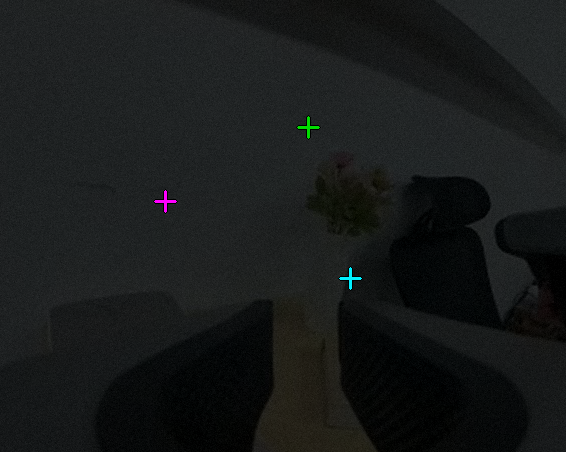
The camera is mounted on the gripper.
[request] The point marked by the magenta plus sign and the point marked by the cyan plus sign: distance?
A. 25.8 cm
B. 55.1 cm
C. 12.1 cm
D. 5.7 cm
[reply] B
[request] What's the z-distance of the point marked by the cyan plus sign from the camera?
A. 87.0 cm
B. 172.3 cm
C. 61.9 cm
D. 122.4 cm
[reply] A
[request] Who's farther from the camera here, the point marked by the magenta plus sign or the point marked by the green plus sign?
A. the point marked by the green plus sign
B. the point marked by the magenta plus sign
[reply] A
